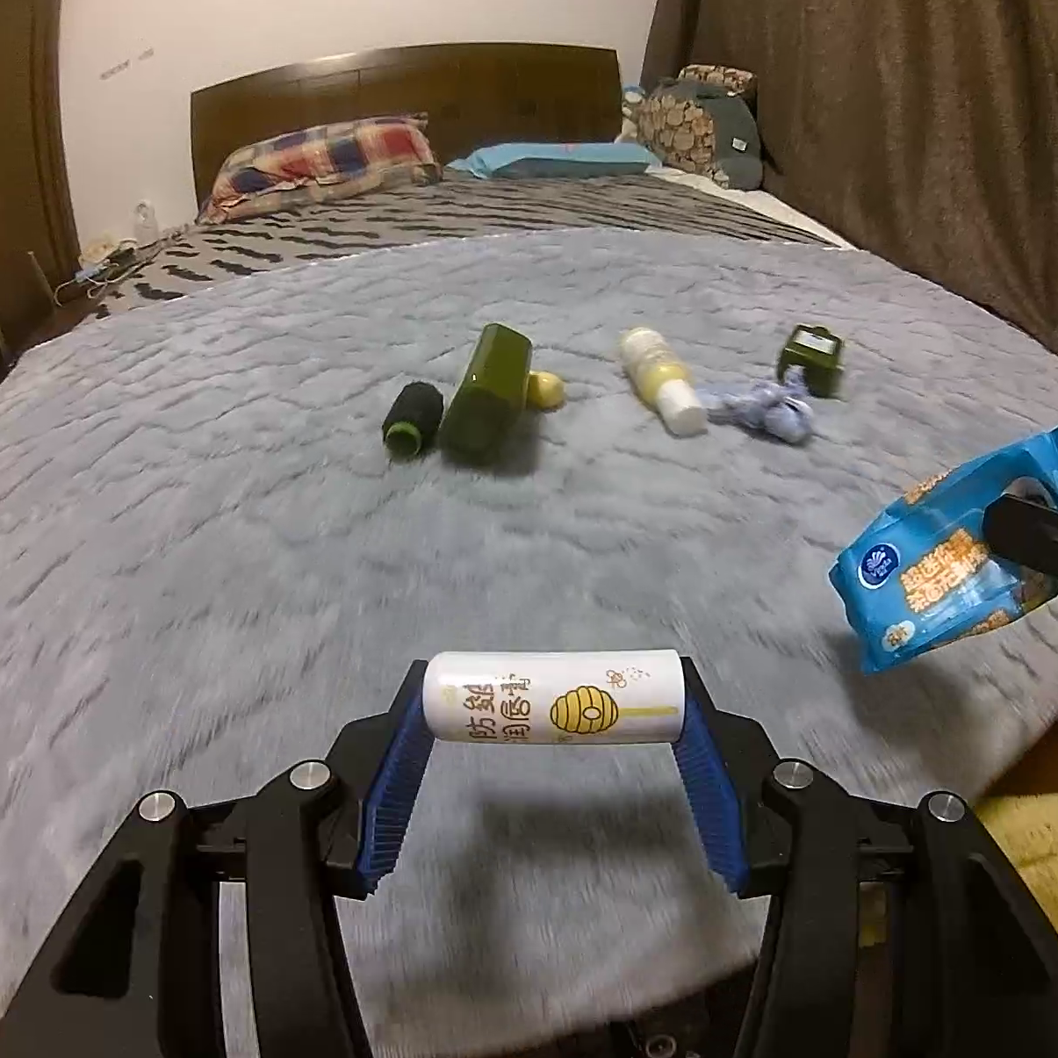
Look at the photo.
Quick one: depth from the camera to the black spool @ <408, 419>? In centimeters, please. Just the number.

26.4

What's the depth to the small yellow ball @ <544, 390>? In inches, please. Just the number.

12.1

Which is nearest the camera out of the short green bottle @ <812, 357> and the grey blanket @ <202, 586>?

grey blanket

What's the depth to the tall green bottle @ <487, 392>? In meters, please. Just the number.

0.242

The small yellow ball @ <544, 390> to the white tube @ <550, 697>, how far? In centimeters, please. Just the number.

23.6

